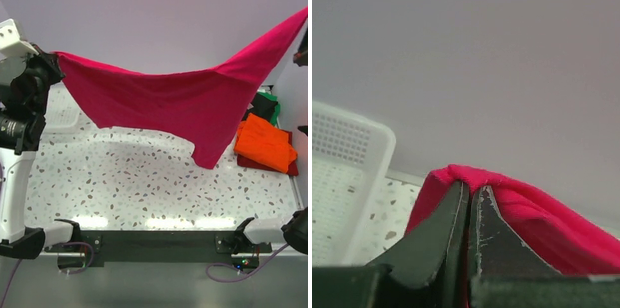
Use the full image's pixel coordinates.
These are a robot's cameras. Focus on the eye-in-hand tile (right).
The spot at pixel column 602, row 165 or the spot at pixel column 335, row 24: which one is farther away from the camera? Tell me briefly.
It would be the spot at pixel column 602, row 165.
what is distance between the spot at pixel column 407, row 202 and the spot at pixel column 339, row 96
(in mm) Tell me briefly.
I'd say 230 mm.
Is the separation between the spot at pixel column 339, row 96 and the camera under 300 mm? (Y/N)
N
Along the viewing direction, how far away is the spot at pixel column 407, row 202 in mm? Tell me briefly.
The camera is 753 mm from the spot at pixel column 407, row 202.
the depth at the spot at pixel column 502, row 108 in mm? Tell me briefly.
That's 656 mm.
